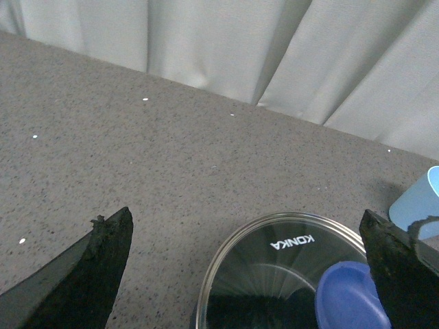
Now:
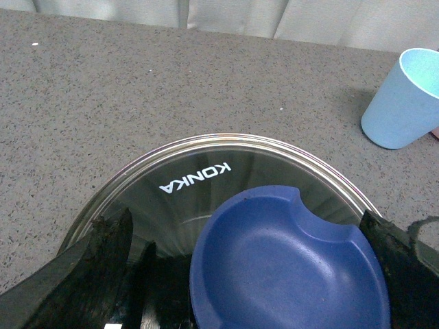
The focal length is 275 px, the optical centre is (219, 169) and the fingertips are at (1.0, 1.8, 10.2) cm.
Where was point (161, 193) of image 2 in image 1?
[271, 248]
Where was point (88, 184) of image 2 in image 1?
[178, 220]
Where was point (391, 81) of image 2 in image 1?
[419, 189]
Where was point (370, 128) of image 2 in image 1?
[396, 218]
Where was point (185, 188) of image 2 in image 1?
[286, 248]
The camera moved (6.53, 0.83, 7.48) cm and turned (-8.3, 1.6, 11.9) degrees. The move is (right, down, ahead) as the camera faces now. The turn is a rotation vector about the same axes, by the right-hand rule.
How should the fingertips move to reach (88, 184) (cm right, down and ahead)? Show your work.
Match in image 1: (178, 220)
Lens distortion: small
With the camera's turn undone = (178, 220) rotated by (8.3, -1.6, -11.9) degrees = (178, 188)
Shift in x = 178 − 88 = 90 px
Pixels from centre = 178 − 219 = -41 px
Depth = (focal length × move right − pixels from centre × move ahead) ÷ shift = (275 × 6.53 − (-41) × 7.48) ÷ 90 = (1795.75 − (-306.68)) ÷ 90 = 2102.43 ÷ 90 = 23.4 cm
Right of the camera = (x − centre x) × depth ÷ focal length = (88 − 219) × 23.4 ÷ 275 = -11.1 cm
Down from the camera = (y − centre y) × depth ÷ focal length = (184 − 169) × 23.4 ÷ 275 = 1.3 cm
From the fingertips = (right, down, depth) − fingertips = (-11.1, 1.3, 23.4) − (1.0, 1.8, 10.2) = (-12.1, -0.5, 13.2) cm
Would the fingertips close on that exact spot? no
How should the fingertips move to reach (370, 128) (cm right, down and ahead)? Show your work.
Match in image 1: (396, 218)
Lens distortion: small, but the shift is too small to rely on once the turn is undone
Depth by eye ≈ 29.8 cm
Right of the camera = (x − centre x) × depth ÷ focal length = (370 − 219) × 29.8 ÷ 275 = 16.4 cm
Down from the camera = (y − centre y) × depth ÷ focal length = (128 − 169) × 29.8 ÷ 275 = -4.4 cm
From the fingertips = (right, down, depth) − fingertips = (16.4, -4.4, 29.8) − (1.0, 1.8, 10.2) = (15.4, -6.2, 19.6) cm
Would the fingertips close on that exact spot? no
